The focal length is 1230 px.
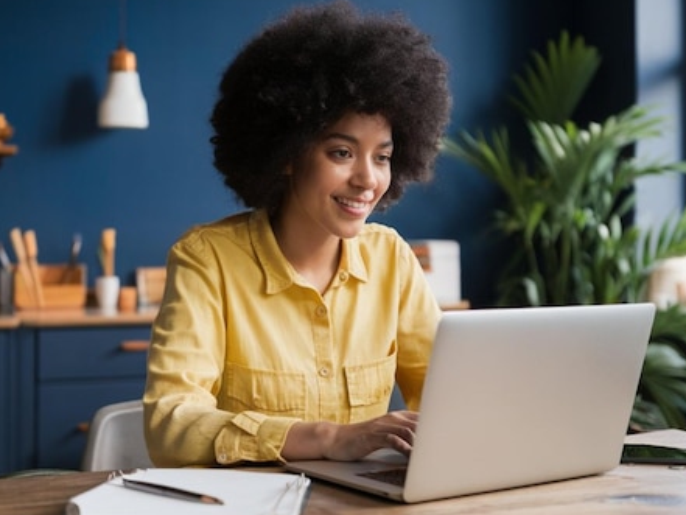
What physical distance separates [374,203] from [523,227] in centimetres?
292

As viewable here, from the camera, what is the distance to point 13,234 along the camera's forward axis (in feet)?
14.5

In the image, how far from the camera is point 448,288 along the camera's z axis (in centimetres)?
482

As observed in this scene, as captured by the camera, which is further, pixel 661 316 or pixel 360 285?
pixel 661 316

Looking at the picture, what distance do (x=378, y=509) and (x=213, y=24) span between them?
3.67 m

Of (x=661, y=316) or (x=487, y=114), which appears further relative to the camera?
(x=487, y=114)

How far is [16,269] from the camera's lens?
4.37 meters

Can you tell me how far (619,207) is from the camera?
493 centimetres

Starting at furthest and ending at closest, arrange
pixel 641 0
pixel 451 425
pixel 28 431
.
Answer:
pixel 641 0 → pixel 28 431 → pixel 451 425

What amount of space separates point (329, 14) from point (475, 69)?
3203 millimetres

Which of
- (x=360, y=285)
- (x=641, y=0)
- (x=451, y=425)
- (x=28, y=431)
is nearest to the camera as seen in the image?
(x=451, y=425)

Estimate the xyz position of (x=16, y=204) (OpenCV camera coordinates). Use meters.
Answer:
(-1.22, -0.20, 4.58)

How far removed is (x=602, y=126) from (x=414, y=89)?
3.07 meters

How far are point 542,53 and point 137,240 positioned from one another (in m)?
1.94

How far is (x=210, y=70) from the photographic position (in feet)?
15.9

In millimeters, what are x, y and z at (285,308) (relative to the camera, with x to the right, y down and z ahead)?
(-95, 85, 2042)

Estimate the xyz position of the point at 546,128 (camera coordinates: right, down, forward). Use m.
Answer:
(0.74, -0.47, 4.47)

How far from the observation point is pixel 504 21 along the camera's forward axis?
17.4ft

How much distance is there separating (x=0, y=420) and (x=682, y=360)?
2.32 m

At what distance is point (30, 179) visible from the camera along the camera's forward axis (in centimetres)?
460

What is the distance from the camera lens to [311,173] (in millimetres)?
2050

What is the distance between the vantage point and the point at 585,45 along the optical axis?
523cm
